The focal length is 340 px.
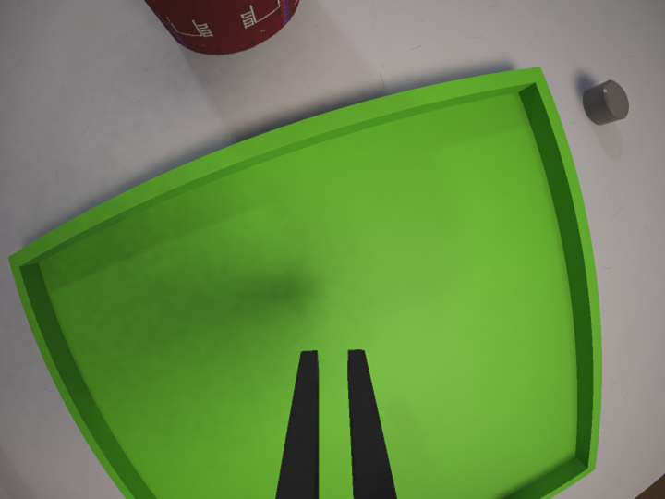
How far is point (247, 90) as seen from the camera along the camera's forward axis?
0.444 ft

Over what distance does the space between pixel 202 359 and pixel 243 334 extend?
0.023m

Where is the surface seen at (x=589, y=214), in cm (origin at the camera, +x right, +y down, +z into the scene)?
(13.9, -1.9, 15.0)

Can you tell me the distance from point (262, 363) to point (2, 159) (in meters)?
0.190

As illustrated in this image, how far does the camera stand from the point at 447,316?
146 mm

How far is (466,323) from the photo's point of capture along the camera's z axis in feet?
0.482

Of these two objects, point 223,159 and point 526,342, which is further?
point 526,342

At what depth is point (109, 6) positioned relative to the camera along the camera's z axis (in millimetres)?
125

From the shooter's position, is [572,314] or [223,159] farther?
[572,314]

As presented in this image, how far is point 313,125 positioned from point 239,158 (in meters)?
0.030

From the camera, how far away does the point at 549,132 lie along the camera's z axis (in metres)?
0.129

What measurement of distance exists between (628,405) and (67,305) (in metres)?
0.358

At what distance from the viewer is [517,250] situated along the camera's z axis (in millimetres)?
145

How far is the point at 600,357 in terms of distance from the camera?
138mm

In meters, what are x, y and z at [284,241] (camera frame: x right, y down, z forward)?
(-0.019, -0.003, 0.139)

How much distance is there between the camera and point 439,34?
0.137 meters

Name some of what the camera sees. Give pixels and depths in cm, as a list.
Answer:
- tray (332,265): 14.1 cm
- cylinder (606,103): 12.5 cm
